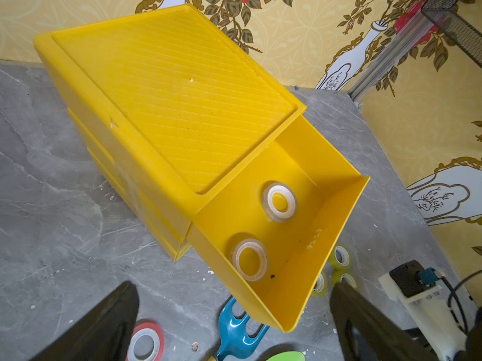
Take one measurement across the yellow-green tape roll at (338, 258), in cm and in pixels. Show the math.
Real size ≈ 4.8 cm
Edge pixels: (334, 268), (346, 249)
Apparent size = √((346 − 334)² + (268 − 249)²) = 22 px
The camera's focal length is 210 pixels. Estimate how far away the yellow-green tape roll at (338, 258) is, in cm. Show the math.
Distance = focal length × real size / apparent size = 210 × 4.8 / 22 = 45.8 cm
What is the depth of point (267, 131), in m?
0.212
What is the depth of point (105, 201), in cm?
34.6
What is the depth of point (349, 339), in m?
0.082
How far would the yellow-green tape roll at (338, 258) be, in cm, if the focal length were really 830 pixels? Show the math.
Distance = focal length × real size / apparent size = 830 × 4.8 / 22 = 181.1 cm
